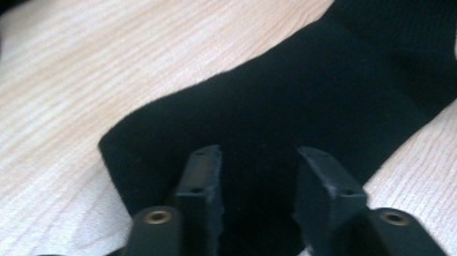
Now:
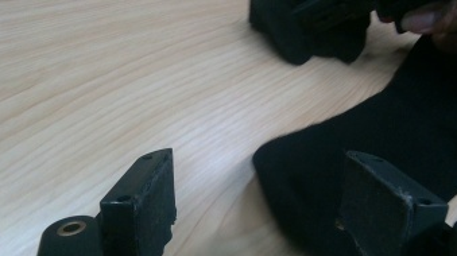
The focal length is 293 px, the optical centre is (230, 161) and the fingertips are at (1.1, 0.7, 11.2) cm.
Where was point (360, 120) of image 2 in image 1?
[284, 61]
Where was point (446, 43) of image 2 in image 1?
out of view
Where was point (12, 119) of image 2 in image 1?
out of view
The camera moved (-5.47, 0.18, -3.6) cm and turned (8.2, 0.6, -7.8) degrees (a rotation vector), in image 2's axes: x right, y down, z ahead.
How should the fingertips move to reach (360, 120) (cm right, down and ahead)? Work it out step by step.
In image 1: (284, 61)
Lens distortion: small
Without the rotation = (284, 61) rotated by (-8.2, -0.6, 7.8) degrees = (289, 114)
Disparity in x = 289 - 360 = -71 px
Pixels from centre = 289 - 230 = 59 px
Depth = (focal length * move right - pixels from centre * move ahead) / disparity = (293 * (-5.47) - 59 * (-3.6)) / (-71) = (-1602.71 - (-212.4)) / (-71) = -1390.31 / (-71) = 19.6 cm
Right of the camera = (x - centre x) * depth / focal length = (360 - 230) * 19.6 / 293 = 8.7 cm
Down from the camera = (y - centre y) * depth / focal length = (120 - 161) * 19.6 / 293 = -2.7 cm
From the fingertips = (right, down, depth) - fingertips = (8.7, -2.7, 19.6) - (1.1, 0.7, 11.2) = (7.6, -3.4, 8.4) cm
Between the fingers? no
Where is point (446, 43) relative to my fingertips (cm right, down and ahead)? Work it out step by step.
In image 1: out of view, so can't triangulate
Depth by eye ~ 22.1 cm
Right of the camera ~ 16.5 cm
Down from the camera ~ -9.0 cm
From the fingertips = (right, down, depth) - fingertips = (16.5, -9.0, 22.1) - (1.1, 0.7, 11.2) = (15.4, -9.7, 10.9) cm
Between the fingers? no
